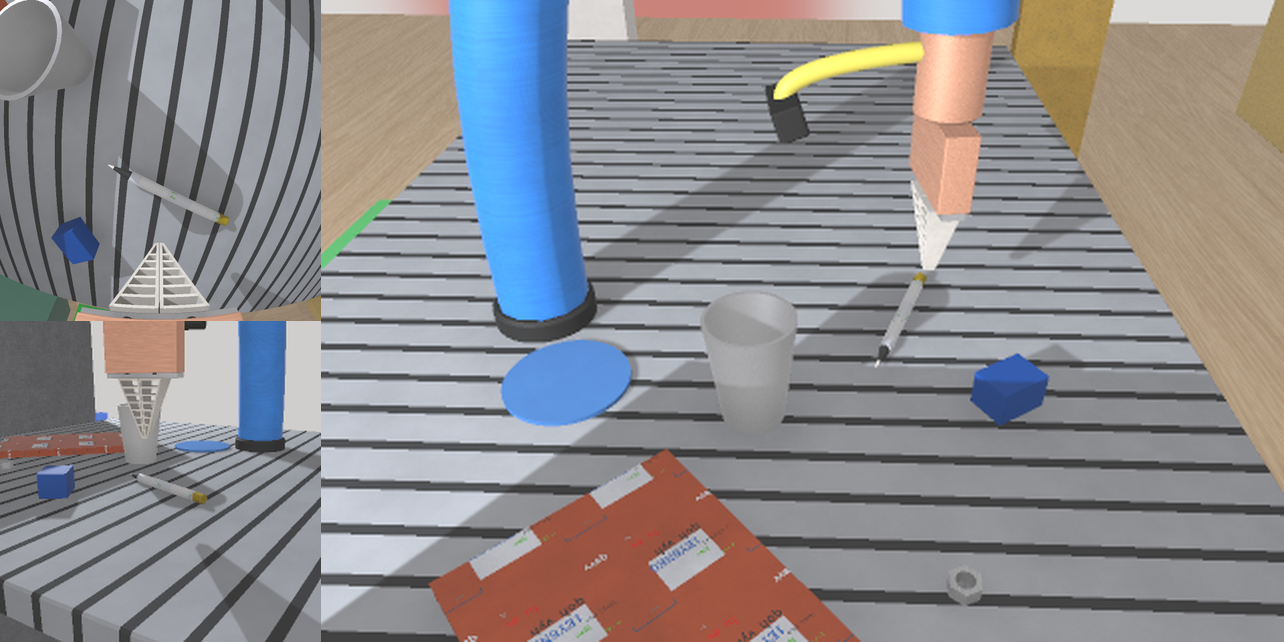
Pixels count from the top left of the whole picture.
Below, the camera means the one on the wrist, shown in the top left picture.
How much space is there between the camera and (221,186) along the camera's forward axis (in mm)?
214

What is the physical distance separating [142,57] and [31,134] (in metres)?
0.146

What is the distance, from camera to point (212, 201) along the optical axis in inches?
8.64

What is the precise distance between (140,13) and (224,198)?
215 mm

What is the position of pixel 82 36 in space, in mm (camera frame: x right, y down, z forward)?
(-77, -123, 165)

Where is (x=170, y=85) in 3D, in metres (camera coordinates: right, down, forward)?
(0.009, -0.071, 0.182)

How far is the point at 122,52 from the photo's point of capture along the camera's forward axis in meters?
0.172

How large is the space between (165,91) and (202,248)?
0.193 meters

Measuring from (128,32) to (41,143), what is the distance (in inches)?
5.88

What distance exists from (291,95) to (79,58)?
0.212m

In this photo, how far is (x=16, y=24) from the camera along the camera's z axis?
3.83 inches

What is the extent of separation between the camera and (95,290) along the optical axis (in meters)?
0.269

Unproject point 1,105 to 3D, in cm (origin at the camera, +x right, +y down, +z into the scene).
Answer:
(-18.9, -6.5, 18.2)

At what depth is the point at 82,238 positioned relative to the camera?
0.208 metres

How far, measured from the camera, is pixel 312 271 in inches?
10.85

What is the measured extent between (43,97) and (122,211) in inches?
6.04

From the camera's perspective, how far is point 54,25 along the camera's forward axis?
0.396 ft

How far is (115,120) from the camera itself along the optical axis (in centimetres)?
19.2
